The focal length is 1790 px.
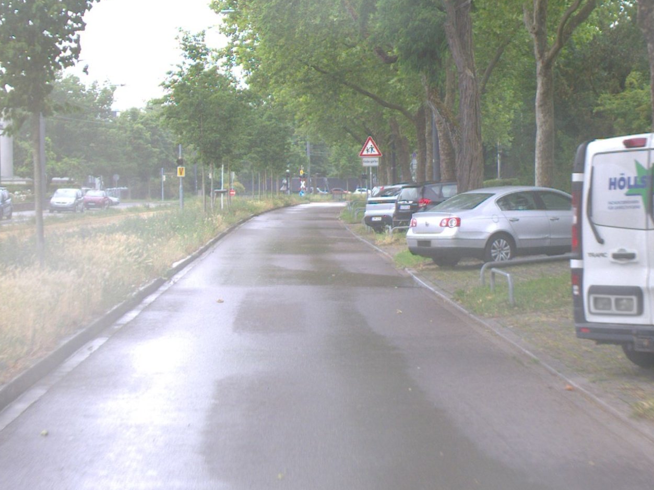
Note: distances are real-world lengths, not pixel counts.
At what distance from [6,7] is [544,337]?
24.4 feet

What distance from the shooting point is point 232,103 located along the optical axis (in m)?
64.7

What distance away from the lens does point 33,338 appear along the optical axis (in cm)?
1435

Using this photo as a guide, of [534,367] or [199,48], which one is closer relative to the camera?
[534,367]

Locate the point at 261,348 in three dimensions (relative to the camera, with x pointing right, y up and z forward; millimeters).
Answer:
(-618, -972, 16796)

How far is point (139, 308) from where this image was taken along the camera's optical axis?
19817mm

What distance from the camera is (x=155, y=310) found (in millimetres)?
21659

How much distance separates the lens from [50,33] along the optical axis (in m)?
21.2

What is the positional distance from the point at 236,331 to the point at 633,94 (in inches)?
1210

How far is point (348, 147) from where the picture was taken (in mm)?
63850

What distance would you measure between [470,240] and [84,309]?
15.4 m

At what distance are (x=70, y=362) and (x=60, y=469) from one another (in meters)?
5.38

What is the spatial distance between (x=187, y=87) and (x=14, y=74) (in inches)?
1727

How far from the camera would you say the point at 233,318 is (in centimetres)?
2036

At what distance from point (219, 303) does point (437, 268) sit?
411 inches

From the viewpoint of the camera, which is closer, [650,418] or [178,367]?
[650,418]

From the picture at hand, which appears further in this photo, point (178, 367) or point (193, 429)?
point (178, 367)

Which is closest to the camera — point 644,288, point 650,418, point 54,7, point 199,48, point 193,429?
point 193,429

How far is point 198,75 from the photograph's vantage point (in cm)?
6487

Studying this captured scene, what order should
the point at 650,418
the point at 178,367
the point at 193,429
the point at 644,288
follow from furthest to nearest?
the point at 178,367 > the point at 644,288 > the point at 650,418 > the point at 193,429

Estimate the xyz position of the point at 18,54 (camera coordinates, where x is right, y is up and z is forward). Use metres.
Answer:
(-3.61, 2.21, 20.83)

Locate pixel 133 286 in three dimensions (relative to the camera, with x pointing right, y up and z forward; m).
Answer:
(-2.43, -0.52, 22.40)

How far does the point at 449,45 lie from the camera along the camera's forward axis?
2019 inches
